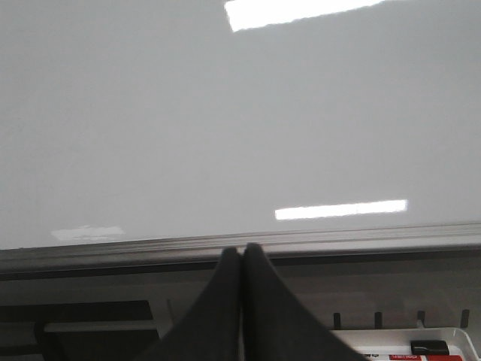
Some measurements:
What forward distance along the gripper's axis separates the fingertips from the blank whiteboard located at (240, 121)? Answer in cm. 22.1 centimeters.
